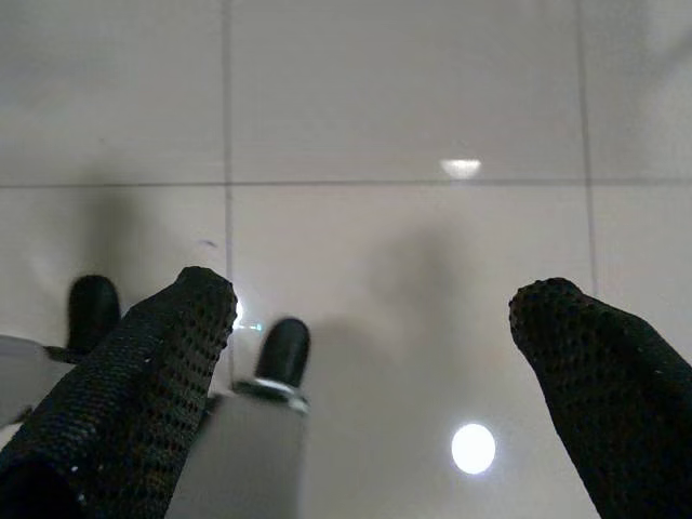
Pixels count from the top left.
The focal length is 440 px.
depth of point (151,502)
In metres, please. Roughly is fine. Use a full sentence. The camera sees point (151,502) at a depth of 0.06 metres.
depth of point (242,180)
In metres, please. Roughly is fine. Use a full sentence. The camera sees point (242,180) at a depth of 0.60 metres.
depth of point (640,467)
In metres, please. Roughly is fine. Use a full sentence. The camera sees point (640,467) at a depth of 0.07 metres.
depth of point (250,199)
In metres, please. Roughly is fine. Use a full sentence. The camera sees point (250,199) at a depth of 0.60 metres.
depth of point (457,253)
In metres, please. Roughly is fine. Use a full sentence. The camera sees point (457,253) at a depth of 0.61 metres.
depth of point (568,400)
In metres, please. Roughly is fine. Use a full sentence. The camera sees point (568,400) at a depth of 0.08 metres.
